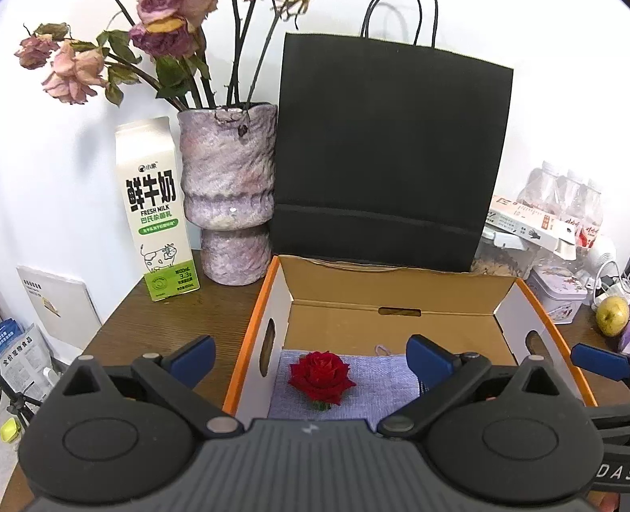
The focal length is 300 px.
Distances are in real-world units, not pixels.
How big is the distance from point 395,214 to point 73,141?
24.38 inches

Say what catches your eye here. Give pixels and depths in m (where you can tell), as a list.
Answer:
- milk carton (156, 209): 0.316 m
- red rose (321, 373): 0.252 m
- black paper bag (389, 164): 0.308 m
- pear (612, 315)
- open cardboard box (393, 293): 0.366 m
- purple cloth pouch (373, 393): 0.261 m

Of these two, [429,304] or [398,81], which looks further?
[429,304]

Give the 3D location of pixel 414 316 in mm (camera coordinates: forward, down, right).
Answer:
(373, 79, 131)

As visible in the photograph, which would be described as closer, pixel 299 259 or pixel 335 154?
pixel 335 154

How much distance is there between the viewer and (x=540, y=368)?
0.238ft

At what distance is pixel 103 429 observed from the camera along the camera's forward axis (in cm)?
4.5

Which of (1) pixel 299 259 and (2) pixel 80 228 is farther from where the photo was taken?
(2) pixel 80 228

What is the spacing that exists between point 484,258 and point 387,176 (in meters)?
0.183

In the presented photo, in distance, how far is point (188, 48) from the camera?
0.208 meters

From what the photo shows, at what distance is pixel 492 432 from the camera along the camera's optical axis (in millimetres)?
49

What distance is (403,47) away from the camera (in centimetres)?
24.6

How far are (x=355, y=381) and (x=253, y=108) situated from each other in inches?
11.97

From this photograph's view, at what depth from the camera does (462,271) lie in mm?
352

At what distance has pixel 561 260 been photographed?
1.279 feet

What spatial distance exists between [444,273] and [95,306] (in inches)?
32.98

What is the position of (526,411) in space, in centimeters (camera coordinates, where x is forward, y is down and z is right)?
(5.3, 3.8, 5.2)

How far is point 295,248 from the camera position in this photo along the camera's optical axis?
36.7 cm
